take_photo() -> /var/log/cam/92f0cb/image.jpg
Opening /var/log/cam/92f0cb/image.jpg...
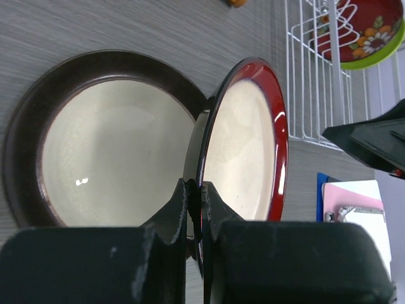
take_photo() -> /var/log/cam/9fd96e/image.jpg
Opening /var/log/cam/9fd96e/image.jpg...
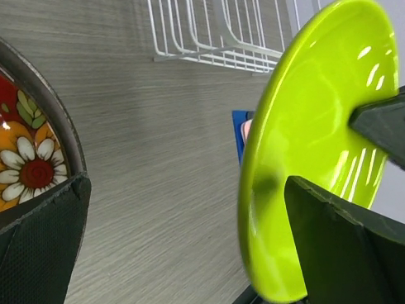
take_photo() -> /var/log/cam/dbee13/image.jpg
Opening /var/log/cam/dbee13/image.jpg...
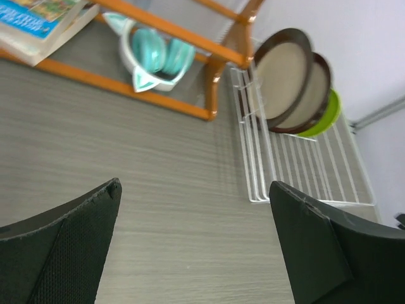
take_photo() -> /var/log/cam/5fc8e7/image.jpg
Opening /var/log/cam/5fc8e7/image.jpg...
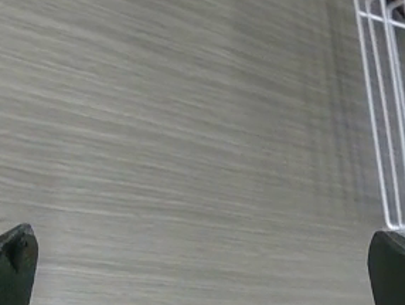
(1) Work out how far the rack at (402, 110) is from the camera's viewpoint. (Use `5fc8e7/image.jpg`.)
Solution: Looking through the camera, the rack at (402, 110) is about 533mm away.
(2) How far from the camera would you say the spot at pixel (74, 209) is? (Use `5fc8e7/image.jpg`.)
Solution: The distance between the lens and the spot at pixel (74, 209) is 337mm.
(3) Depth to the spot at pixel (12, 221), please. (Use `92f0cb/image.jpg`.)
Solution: The spot at pixel (12, 221) lies at roughly 197mm from the camera.
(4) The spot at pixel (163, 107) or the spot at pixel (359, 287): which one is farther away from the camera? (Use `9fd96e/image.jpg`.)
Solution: For the spot at pixel (163, 107) versus the spot at pixel (359, 287), the deeper object is the spot at pixel (163, 107).
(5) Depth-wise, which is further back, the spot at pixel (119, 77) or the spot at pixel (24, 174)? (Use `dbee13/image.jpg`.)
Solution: Looking at the spot at pixel (119, 77) and the spot at pixel (24, 174), the one further back is the spot at pixel (119, 77).
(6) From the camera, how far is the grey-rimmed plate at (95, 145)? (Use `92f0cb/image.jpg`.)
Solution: The distance between the lens and the grey-rimmed plate at (95, 145) is 239mm.
